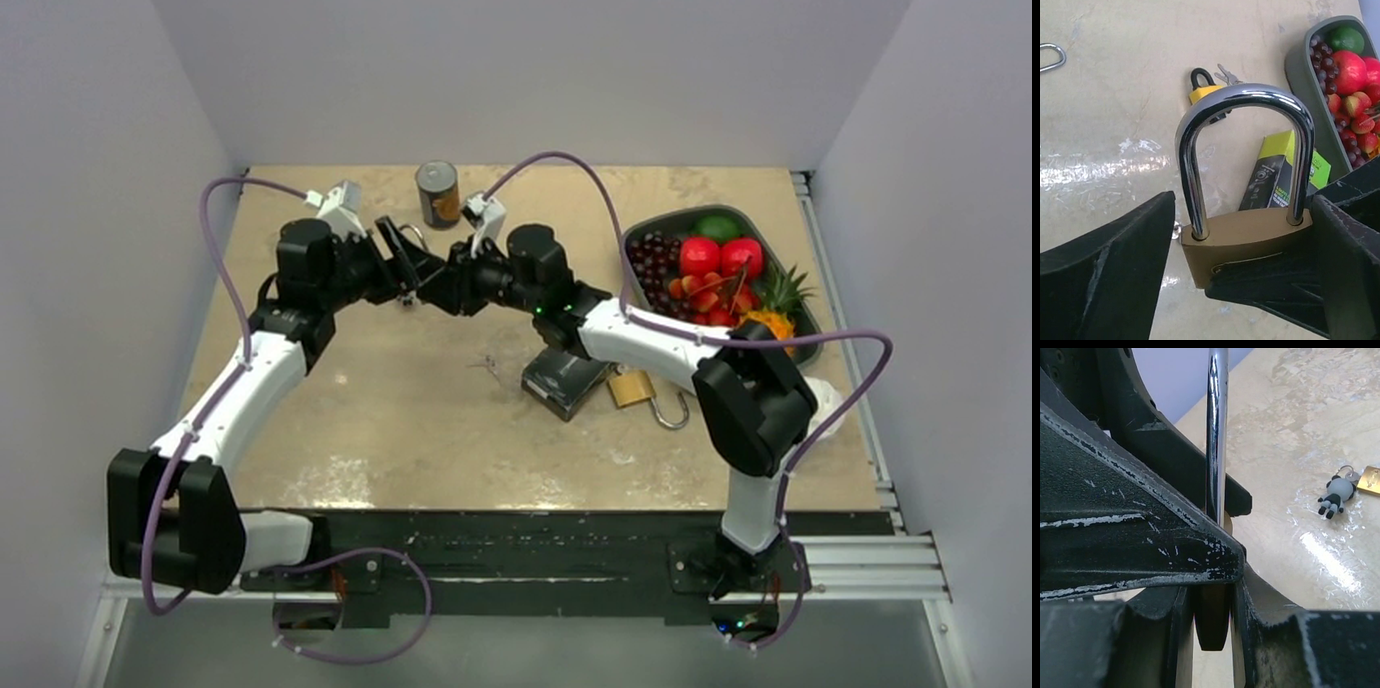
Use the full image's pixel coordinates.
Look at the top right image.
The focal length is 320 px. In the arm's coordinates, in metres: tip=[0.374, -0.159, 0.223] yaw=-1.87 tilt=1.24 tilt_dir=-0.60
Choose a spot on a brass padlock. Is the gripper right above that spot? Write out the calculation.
Brass padlock: pixel (1237, 238)
Spot straight below the gripper: (1241, 199)
Gap right in the picture ≈ -0.006 m
Gap up in the picture ≈ -0.018 m
Picture right, in the arm's axes = (cos(yaw), sin(yaw)) = (cos(-1.87), sin(-1.87)) = (-0.295, -0.956)
Picture up, in the arm's axes = (-sin(yaw), cos(yaw)) = (0.956, -0.295)
Move = gap right · picture right + gap up · picture up = -0.006 · (-0.295, -0.956) + (-0.018) · (0.956, -0.295) = (-0.015, 0.011) m
New position = tip + move = (0.374, -0.159) + (-0.015, 0.011) = (0.359, -0.148) m
Length of the move = √((-0.015)² + 0.011²) = 0.019 m
Lined up (within 0.02 m)? 0.019 < 0.02, so yes
